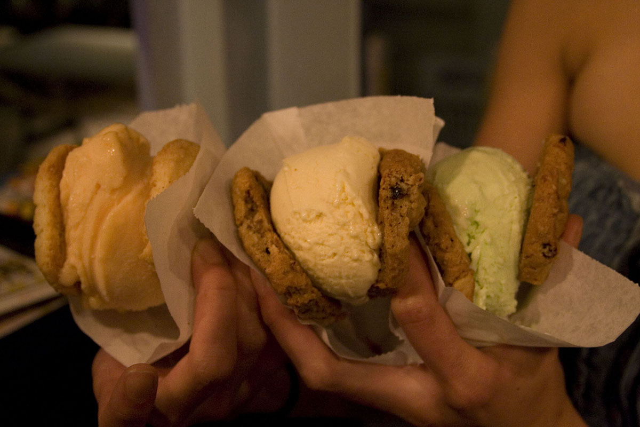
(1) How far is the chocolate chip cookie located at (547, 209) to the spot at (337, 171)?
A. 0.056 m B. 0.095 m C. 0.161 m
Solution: B
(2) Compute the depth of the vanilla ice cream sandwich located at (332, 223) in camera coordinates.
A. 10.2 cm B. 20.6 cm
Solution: B
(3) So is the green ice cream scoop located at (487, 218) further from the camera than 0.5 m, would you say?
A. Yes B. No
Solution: B
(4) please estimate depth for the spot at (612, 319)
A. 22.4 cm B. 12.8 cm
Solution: A
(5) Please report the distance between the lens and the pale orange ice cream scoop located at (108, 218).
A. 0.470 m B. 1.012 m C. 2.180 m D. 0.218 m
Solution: D
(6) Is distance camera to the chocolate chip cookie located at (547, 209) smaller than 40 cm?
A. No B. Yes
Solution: B
